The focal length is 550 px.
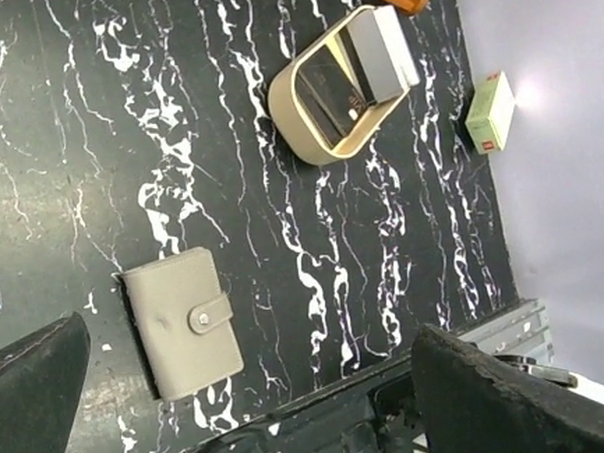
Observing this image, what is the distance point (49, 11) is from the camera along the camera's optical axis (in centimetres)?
40.0

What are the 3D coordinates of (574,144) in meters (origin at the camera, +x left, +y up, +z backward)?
(-0.356, 0.107, -0.756)

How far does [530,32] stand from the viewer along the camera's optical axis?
77.8 centimetres

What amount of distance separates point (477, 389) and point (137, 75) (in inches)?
15.94

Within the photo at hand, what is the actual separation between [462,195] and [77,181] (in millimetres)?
503

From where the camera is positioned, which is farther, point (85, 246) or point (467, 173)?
point (467, 173)

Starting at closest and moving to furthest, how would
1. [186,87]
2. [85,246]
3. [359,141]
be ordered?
[85,246], [186,87], [359,141]

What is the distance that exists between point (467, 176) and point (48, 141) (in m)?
0.543

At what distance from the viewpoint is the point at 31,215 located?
0.367m

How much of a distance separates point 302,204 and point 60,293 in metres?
0.250

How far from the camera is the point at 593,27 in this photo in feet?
2.374

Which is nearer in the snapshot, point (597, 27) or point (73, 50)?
point (73, 50)

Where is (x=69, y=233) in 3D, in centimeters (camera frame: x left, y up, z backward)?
(16.9, -0.5, -38.3)

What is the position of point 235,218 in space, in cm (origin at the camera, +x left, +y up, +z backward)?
(6.0, 0.7, -48.4)

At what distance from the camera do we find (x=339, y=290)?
559 mm

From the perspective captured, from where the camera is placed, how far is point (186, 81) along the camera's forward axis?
0.473m

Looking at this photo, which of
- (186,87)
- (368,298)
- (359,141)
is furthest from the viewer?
(368,298)

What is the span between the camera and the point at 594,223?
2.475ft

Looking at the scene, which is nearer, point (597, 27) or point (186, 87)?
point (186, 87)

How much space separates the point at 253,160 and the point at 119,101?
13.3cm

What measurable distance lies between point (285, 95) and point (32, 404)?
1.402ft

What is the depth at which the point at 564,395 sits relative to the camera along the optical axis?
0.096 m

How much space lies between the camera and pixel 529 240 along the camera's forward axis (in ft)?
2.671
